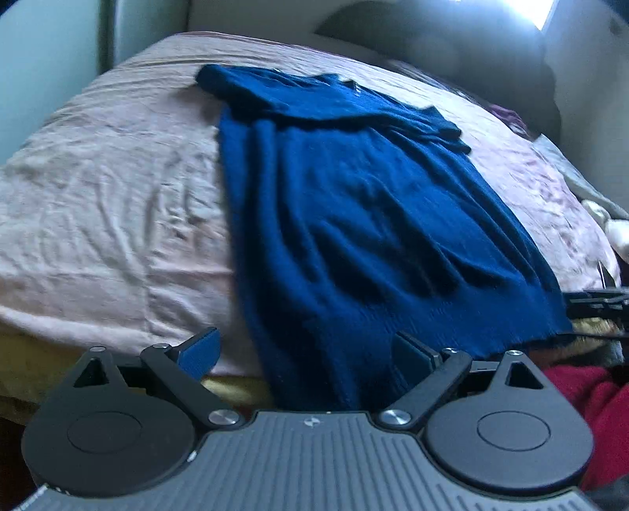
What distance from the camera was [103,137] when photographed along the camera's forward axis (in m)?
0.224

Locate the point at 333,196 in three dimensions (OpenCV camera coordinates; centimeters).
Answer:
(1.9, -5.5, 23.8)

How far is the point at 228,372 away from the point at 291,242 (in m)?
0.093

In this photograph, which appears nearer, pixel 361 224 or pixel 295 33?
pixel 361 224

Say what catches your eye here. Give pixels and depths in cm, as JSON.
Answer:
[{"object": "blue garment", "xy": [354, 219], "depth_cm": 22.3}, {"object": "wrinkled pink sheet", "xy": [98, 204], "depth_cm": 17.4}]

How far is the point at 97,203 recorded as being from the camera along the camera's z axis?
17.5 centimetres

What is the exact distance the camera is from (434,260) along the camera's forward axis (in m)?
0.211

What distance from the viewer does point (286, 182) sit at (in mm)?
232

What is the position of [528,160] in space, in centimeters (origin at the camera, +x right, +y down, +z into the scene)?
(62.7, -29.3, 62.8)

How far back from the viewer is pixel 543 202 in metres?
0.441

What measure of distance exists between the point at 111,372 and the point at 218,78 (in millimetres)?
370

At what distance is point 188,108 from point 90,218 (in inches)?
7.96

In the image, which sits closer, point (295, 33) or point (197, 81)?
point (197, 81)

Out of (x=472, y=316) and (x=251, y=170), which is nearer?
(x=472, y=316)

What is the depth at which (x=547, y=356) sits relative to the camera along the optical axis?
19.3 cm

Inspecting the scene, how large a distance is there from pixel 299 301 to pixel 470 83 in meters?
2.017

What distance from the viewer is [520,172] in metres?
0.518

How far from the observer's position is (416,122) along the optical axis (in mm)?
398
